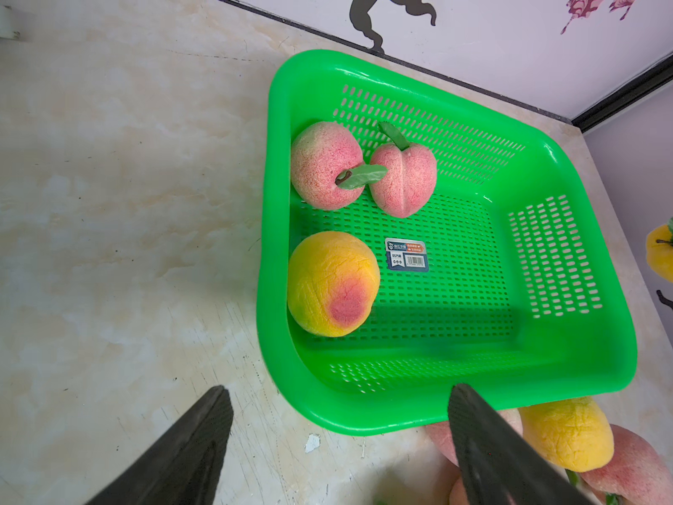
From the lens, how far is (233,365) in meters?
0.223

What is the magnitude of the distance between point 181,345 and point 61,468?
0.085m

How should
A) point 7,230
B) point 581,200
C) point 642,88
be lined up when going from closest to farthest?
point 7,230
point 581,200
point 642,88

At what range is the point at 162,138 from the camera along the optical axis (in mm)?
252

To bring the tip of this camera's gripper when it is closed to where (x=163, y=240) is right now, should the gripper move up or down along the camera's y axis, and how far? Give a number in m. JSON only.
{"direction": "up", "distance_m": 0.057}

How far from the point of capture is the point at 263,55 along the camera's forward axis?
1.067 feet

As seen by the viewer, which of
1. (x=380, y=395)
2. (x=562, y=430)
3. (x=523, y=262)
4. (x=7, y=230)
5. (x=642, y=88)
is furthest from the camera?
(x=642, y=88)

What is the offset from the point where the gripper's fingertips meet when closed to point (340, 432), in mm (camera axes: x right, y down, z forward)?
(3, 40, 53)

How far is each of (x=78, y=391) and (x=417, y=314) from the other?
0.913 ft

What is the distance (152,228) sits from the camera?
0.228 metres

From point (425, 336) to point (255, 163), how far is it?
0.787ft

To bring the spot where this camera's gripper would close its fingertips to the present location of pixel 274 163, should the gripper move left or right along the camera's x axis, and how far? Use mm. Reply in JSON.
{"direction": "left", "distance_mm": 39}

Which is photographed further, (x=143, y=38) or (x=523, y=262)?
(x=523, y=262)

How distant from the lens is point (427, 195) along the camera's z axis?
28.1 cm

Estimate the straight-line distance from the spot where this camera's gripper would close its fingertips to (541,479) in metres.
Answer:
0.057

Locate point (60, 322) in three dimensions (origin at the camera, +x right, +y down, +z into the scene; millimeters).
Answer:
(-185, 44, 190)

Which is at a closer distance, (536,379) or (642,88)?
(536,379)

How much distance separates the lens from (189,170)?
254mm

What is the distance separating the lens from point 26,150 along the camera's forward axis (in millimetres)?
208

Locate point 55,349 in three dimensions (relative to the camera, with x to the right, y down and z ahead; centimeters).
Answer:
(-18.4, 5.9, 18.5)

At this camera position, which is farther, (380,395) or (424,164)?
(424,164)

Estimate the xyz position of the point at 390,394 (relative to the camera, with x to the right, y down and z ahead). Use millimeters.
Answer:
(33, 79, 172)

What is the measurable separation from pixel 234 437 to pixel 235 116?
27.1cm

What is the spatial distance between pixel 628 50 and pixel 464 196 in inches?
19.32

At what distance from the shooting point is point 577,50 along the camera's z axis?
0.506 m

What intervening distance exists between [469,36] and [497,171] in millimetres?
247

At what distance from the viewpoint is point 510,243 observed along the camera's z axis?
38.6cm
